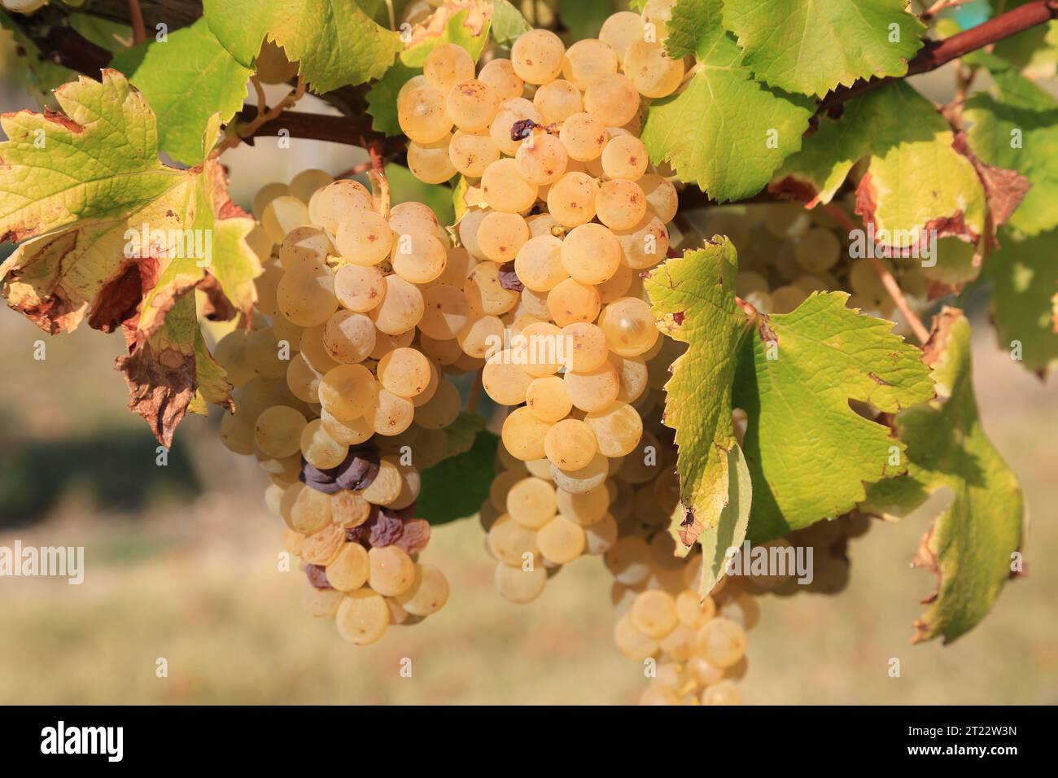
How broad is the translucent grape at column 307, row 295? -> Looks like 0.7 inches.
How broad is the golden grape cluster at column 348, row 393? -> Looks like 2.7 inches.
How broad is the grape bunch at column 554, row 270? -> Looks like 2.5 inches.
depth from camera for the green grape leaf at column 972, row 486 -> Estimated at 20.1 inches.
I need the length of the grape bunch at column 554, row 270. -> Looks like 6.1 inches.
